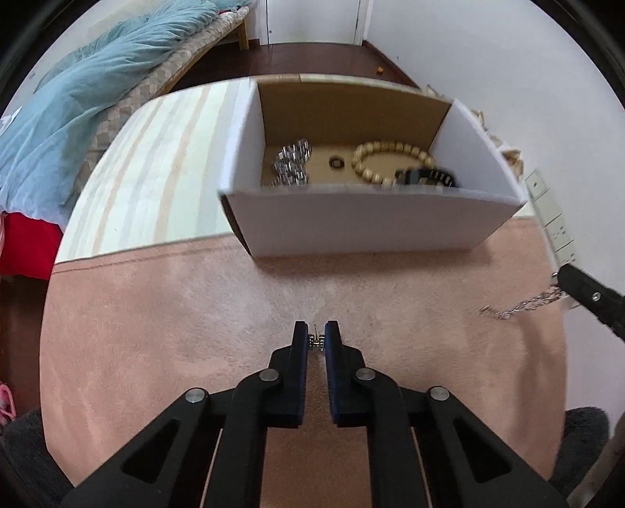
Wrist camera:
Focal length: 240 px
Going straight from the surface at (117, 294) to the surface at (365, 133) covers 25.8 cm.
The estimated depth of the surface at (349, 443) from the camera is 11.7 cm.
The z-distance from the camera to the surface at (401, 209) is 11.6 cm.
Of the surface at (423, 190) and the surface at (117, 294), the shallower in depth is the surface at (423, 190).
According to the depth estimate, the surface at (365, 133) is 19.6 cm from the camera.
